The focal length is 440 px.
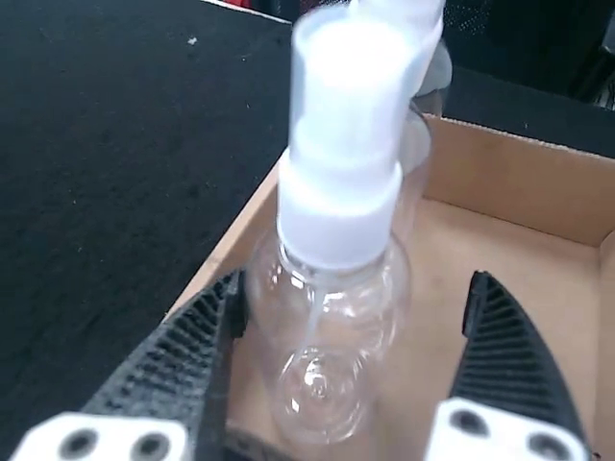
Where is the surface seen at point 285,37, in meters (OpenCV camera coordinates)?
(-0.013, -0.150, 0.351)

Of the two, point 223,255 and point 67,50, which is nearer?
point 223,255

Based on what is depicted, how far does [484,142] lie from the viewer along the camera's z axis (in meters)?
0.211

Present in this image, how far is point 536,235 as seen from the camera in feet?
0.748

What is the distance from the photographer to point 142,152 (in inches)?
10.53

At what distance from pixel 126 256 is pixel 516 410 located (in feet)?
0.618

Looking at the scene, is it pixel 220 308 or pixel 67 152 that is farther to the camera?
pixel 67 152

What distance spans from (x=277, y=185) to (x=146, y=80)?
7.46 inches

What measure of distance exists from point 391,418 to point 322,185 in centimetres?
12.0

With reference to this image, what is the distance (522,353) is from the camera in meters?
0.094

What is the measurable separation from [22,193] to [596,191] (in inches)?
11.81

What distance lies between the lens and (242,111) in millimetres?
290

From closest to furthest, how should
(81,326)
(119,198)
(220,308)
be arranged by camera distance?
(220,308), (81,326), (119,198)

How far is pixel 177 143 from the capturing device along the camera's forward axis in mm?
272

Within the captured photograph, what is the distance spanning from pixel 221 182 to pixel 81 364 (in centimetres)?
11.5

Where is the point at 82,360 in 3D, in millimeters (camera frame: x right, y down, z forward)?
(-93, 57, 186)

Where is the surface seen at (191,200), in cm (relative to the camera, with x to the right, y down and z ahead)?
(-6.1, -1.4, 24.1)

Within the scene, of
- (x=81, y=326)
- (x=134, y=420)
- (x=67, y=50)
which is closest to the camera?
(x=134, y=420)

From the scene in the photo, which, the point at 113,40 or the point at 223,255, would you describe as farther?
the point at 113,40

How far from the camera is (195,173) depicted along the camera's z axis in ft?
0.835

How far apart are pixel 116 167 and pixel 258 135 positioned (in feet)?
0.285

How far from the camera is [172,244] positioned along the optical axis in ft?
0.730

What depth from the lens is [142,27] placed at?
1.205 feet
